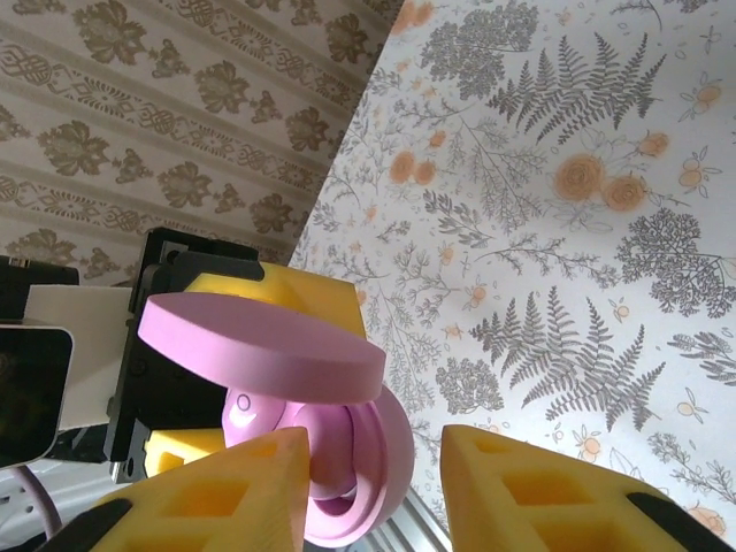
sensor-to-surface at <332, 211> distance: 620 millimetres
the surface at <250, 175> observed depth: 666 millimetres
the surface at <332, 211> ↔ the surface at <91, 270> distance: 337 millimetres
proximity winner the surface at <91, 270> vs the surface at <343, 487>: the surface at <343, 487>
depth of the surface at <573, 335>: 347 millimetres
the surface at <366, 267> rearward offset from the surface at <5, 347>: 421 millimetres
